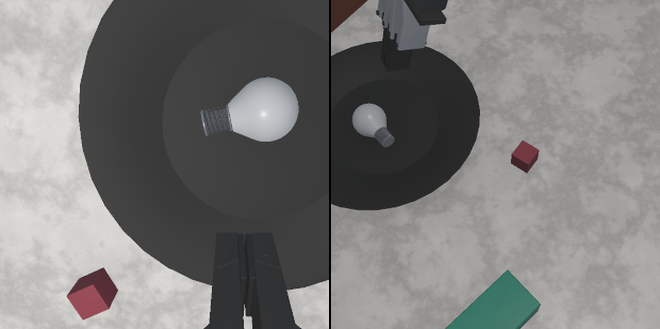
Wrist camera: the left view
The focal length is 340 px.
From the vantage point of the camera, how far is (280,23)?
20.4cm

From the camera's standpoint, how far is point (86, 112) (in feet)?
0.733

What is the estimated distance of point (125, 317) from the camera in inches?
11.07

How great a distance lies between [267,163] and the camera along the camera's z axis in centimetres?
22.7

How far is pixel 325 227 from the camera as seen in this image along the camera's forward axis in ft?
0.737

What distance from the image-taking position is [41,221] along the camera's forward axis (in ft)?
0.889

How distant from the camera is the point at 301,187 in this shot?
227 mm
